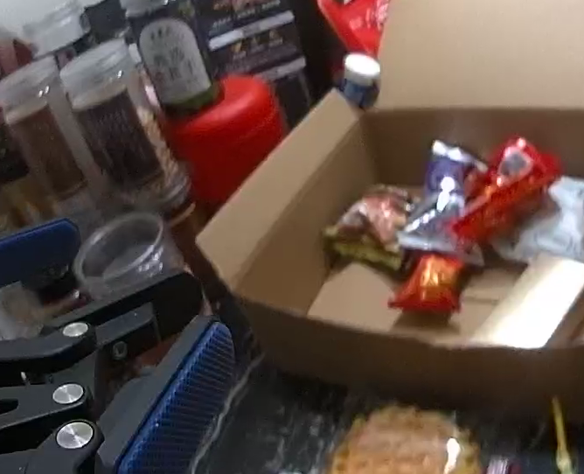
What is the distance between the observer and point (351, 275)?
45.6cm

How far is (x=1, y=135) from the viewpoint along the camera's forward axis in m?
0.438

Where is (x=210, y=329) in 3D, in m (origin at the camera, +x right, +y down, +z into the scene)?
(-0.018, 0.020, 0.117)

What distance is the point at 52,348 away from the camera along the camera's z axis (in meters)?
0.119

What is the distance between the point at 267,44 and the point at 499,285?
0.315 m

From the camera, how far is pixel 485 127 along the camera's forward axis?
44.1 cm

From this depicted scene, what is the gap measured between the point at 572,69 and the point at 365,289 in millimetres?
257

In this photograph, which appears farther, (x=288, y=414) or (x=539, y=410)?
(x=288, y=414)

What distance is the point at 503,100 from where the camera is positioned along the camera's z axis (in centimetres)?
42.1

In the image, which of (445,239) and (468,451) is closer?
(468,451)

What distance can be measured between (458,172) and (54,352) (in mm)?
370

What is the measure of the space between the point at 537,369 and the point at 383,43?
361mm

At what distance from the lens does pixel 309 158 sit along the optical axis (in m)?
0.439

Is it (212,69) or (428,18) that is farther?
(428,18)

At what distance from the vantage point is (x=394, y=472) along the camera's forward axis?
27.9cm

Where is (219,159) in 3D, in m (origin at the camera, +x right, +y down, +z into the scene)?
(-0.061, -0.063, 0.446)

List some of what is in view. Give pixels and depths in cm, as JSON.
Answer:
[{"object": "jars", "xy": [103, 116], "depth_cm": 38.4}, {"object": "open cardboard box", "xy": [523, 351], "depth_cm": 24.9}]

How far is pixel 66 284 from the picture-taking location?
16.16 inches
